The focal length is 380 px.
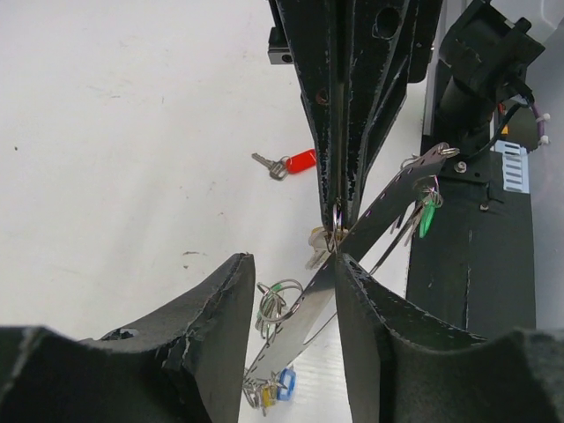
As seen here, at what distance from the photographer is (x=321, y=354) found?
0.356 metres

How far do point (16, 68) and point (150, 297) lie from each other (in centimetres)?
41.2

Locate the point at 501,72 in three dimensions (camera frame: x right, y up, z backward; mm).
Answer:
(213, 134, -360)

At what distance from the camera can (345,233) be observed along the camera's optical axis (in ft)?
0.524

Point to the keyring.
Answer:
[272, 306]

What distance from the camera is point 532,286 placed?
1.225 ft

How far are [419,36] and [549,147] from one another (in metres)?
0.400

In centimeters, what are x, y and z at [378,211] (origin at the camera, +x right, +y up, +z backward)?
(4.3, 0.0, -16.7)

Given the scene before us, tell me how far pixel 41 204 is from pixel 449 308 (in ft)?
1.512

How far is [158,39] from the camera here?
56.5cm

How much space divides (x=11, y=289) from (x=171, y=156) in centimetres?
21.8

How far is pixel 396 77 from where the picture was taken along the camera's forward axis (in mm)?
155

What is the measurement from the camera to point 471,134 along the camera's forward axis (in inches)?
17.68

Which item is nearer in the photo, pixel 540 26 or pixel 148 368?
pixel 148 368

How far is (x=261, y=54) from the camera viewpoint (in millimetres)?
540

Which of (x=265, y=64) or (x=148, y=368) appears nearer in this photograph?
(x=148, y=368)

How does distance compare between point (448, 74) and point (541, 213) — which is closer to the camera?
point (541, 213)

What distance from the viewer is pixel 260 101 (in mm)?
500
